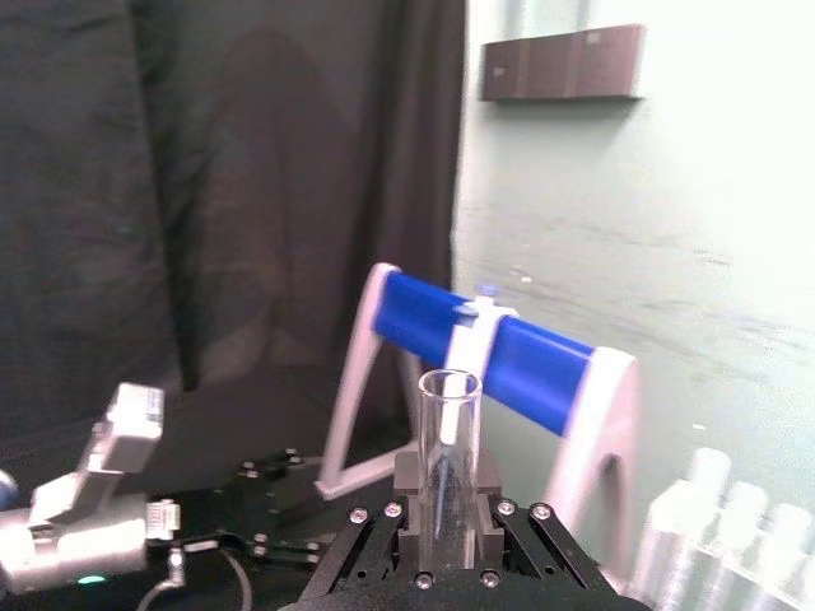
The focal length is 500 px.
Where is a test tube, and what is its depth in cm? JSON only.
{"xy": [446, 465], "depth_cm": 13.7}
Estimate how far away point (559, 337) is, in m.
0.385
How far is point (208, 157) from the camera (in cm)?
72.7
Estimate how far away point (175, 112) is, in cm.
67.7
